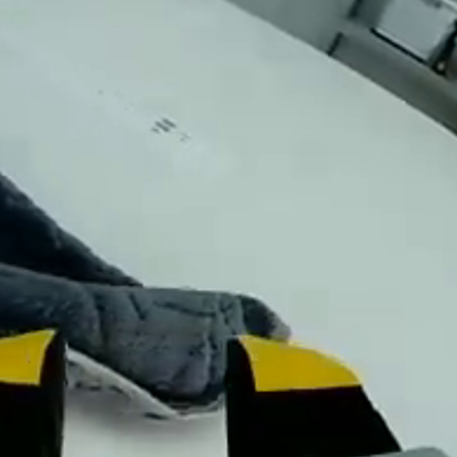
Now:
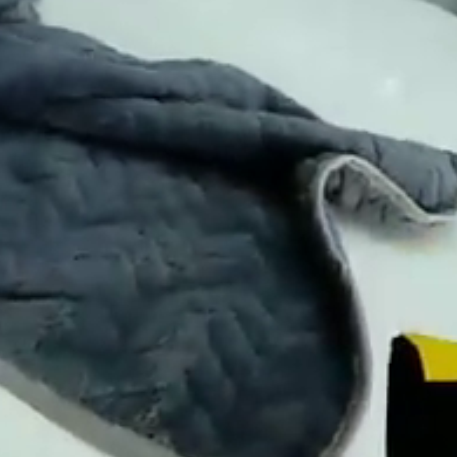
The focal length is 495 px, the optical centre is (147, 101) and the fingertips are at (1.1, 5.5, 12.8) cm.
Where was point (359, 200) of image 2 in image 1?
[76, 385]
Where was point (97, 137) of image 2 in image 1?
out of view
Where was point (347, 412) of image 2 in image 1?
out of view
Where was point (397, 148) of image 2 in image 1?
[142, 312]
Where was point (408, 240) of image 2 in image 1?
[157, 435]
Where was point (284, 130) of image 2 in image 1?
out of view
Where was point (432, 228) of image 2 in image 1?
[191, 424]
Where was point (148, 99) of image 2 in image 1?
out of view
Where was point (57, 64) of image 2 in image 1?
out of view
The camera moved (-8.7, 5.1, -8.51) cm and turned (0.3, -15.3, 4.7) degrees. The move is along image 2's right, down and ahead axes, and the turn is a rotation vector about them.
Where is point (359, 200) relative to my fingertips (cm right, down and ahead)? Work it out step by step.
Same point in image 1: (76, 385)
Lens distortion: too large to triangulate
Estimated depth ≈ 24.1 cm
Right of the camera ≈ 11.2 cm
Down from the camera ≈ 5.3 cm
Offset = (right, down, depth) − fingertips = (11.2, 5.3, 24.1) − (1.1, 5.5, 12.8) = (10.1, -0.2, 11.3) cm
Between the fingers? no
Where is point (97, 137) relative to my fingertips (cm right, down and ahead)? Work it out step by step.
Same point in image 1: out of view, so can't triangulate
Estimated depth ≈ 25.9 cm
Right of the camera = (x − centre x) × depth ÷ focal length = (97 − 147) × 25.9 ÷ 495 = -2.6 cm
Down from the camera = (y − centre y) × depth ÷ focal length = (137 − 101) × 25.9 ÷ 495 = 1.9 cm
Offset = (right, down, depth) − fingertips = (-2.6, 1.9, 25.9) − (1.1, 5.5, 12.8) = (-3.7, -3.6, 13.1) cm
Between the fingers? no
